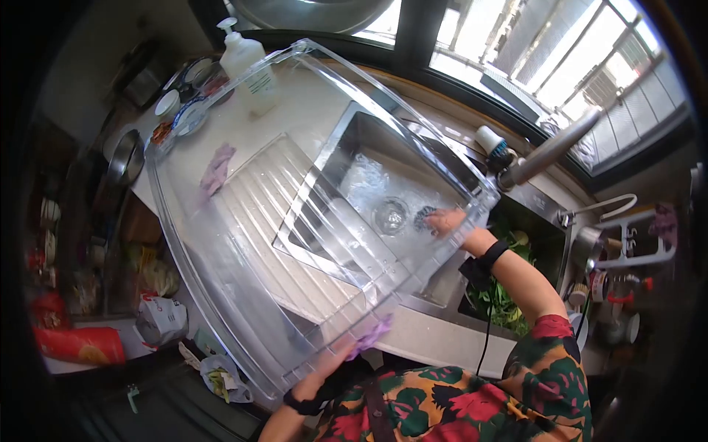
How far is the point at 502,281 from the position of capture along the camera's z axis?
326 mm

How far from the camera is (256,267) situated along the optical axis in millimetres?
438

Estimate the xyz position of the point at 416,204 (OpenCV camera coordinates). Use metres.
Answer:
(0.150, -0.043, 0.614)

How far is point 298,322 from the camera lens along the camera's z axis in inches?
16.19

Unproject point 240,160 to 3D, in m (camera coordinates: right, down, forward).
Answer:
(-0.301, -0.147, 0.492)

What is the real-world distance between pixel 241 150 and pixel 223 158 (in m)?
0.05

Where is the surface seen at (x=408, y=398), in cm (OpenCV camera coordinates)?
(6.5, 24.8, 23.7)

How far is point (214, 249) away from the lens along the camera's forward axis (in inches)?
17.27

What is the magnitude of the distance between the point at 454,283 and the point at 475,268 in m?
0.12

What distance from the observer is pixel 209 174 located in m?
0.48

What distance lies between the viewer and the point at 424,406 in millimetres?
207

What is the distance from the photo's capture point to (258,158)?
19.42 inches

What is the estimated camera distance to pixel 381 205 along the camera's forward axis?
24.31 inches

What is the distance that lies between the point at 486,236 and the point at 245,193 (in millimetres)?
513

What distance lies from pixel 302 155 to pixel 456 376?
0.53 meters

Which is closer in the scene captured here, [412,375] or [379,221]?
[412,375]

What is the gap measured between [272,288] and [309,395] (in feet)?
0.75

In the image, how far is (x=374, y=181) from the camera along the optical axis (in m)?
0.65

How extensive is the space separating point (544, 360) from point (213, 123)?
87.2 centimetres
